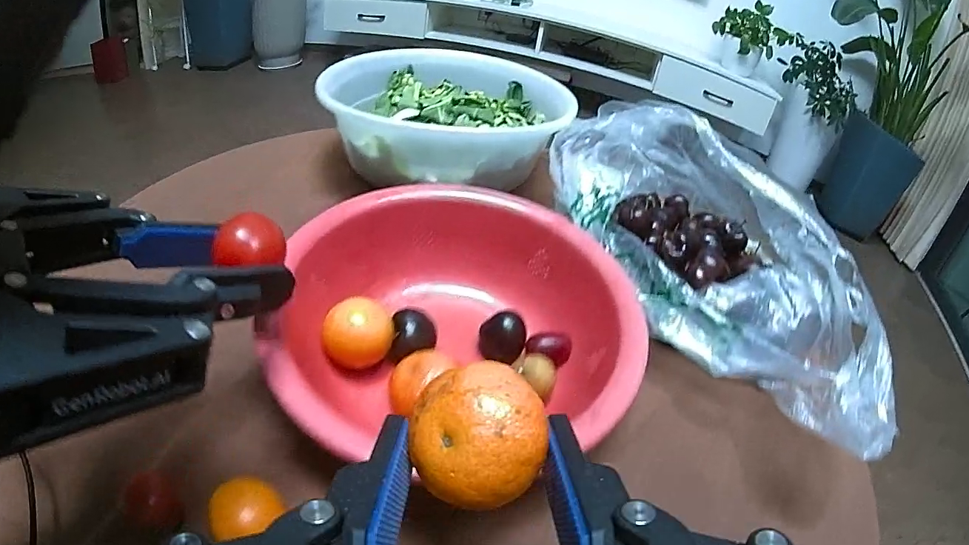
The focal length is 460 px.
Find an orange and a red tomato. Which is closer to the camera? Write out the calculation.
Orange: pixel (479, 421), depth ≈ 10.3 cm
Red tomato: pixel (249, 238), depth ≈ 15.9 cm
Comparison: 10.3 < 15.9
Closer: orange
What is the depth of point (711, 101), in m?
1.549
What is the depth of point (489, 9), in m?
1.576
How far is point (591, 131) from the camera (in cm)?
32.5
